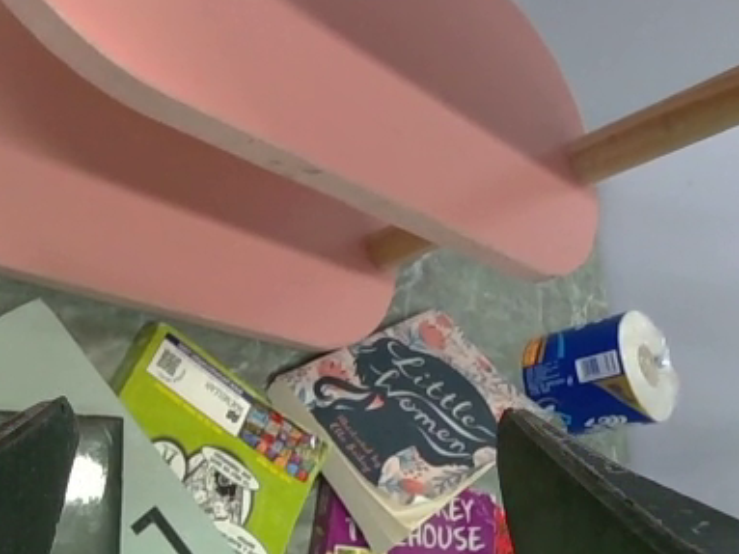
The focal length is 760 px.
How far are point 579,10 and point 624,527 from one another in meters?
0.776

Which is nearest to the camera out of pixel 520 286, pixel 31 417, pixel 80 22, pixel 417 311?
pixel 31 417

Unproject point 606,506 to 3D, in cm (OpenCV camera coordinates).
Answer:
(3.0, 2.9, 9.5)

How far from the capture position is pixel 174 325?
1.490 ft

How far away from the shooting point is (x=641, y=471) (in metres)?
0.877

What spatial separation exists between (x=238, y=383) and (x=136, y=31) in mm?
242

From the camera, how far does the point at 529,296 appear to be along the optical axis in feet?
2.622

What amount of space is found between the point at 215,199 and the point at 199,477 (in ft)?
0.566

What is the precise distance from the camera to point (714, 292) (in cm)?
90.0

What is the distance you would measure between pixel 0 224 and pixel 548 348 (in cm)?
52.6

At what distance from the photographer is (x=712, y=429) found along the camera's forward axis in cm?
85.7

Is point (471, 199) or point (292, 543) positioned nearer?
point (471, 199)

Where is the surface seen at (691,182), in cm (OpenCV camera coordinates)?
(39.1, -11.4, 95.8)

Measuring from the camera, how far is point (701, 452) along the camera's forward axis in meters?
0.858

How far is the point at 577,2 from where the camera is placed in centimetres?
77.7

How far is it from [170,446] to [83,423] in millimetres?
90

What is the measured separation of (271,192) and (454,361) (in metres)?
0.198

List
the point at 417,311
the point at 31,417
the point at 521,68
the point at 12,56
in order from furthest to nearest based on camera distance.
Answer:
the point at 417,311, the point at 521,68, the point at 12,56, the point at 31,417

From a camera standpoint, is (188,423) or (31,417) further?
(188,423)

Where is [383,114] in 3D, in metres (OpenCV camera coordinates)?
(0.005, -0.070, 0.335)

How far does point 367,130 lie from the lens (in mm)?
323

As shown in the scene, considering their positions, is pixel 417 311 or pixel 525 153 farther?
pixel 417 311

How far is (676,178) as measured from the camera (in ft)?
3.194
